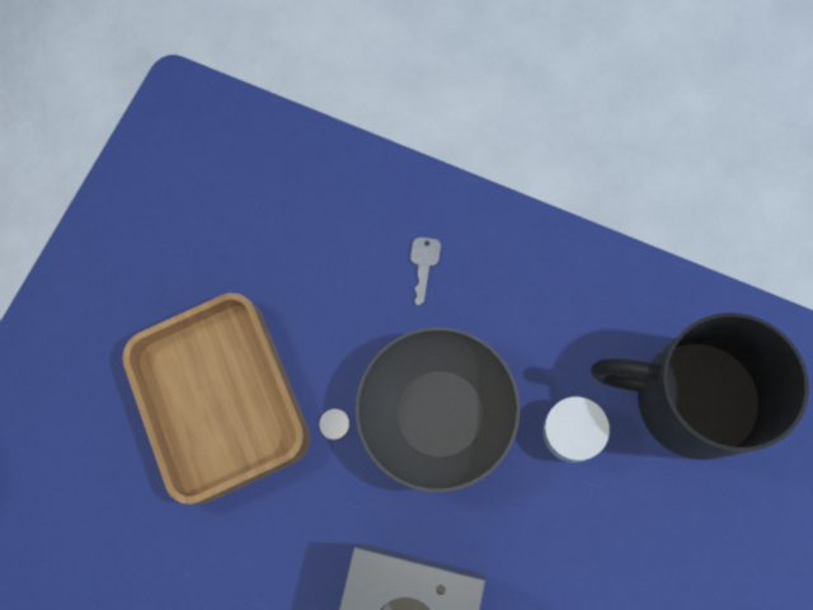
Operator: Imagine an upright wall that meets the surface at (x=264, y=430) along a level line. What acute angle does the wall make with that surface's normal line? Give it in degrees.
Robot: roughly 0 degrees
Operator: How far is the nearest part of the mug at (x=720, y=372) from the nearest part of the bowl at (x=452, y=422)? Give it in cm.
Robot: roughly 4.7 centimetres
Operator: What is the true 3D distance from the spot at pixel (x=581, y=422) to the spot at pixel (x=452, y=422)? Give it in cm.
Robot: roughly 8.5 centimetres
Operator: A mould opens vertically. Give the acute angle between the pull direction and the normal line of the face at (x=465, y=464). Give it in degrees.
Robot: roughly 49 degrees
